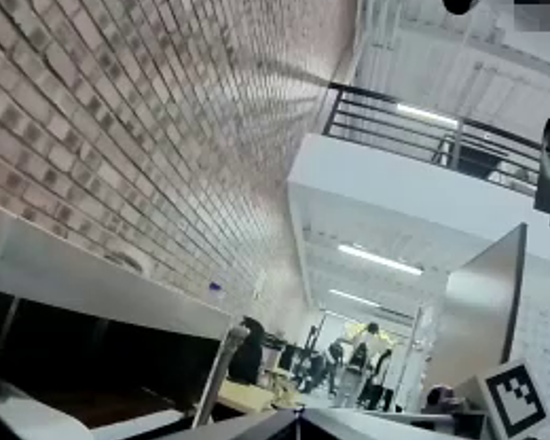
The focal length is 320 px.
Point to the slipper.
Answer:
[24,426]

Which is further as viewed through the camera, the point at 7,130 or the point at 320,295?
the point at 320,295

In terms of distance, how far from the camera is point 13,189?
0.66 meters

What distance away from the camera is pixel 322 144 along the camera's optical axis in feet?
10.20

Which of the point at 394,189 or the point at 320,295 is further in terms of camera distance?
the point at 320,295

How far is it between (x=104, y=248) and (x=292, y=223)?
2944 millimetres

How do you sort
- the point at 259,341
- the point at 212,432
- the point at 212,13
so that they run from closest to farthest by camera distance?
the point at 212,432
the point at 212,13
the point at 259,341

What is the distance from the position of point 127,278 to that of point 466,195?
3.05 m

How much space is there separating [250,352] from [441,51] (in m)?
4.71

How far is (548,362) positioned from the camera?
143.3 centimetres

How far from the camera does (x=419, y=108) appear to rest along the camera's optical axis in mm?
3435

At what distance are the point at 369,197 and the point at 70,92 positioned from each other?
99.01 inches

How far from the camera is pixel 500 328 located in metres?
1.03

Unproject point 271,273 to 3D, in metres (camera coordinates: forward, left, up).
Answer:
(3.601, 0.038, -0.614)

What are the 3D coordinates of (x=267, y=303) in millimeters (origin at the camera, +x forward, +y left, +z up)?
(3775, 94, -1011)

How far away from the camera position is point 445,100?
4.67 meters

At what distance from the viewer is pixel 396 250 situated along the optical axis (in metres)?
3.69

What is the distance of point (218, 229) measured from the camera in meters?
1.90
